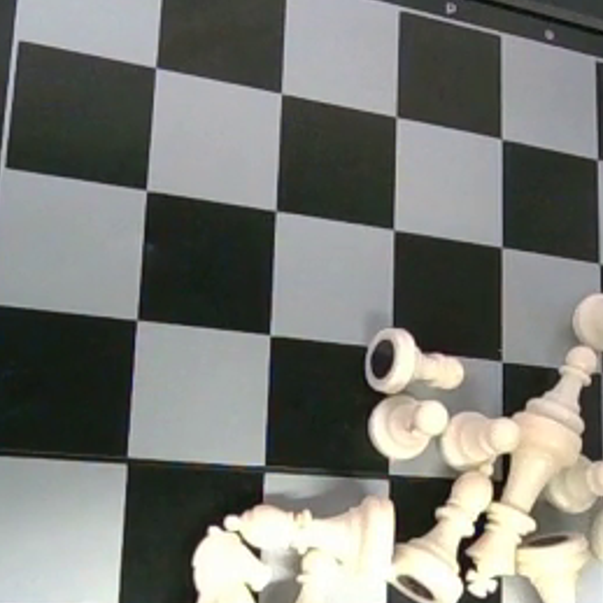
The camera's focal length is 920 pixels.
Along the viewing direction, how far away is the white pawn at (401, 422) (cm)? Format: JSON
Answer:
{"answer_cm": 21.9}
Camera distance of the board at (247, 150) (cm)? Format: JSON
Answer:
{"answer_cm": 22.5}
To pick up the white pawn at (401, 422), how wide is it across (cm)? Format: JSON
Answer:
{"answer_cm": 1.7}
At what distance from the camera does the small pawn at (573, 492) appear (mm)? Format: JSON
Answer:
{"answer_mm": 236}
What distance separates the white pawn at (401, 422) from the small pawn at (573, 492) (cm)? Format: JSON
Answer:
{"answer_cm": 5.2}
